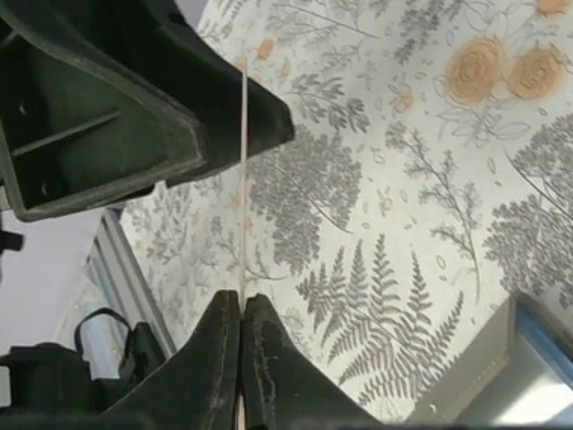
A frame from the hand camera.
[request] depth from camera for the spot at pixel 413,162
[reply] 401 millimeters
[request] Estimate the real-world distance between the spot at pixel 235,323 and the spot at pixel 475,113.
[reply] 286 millimeters
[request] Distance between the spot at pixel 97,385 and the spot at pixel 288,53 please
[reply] 326 millimeters
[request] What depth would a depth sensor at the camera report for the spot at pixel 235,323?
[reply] 118 millimeters
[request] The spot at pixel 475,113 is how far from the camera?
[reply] 370 millimeters
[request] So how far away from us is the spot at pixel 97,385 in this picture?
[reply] 555 millimeters
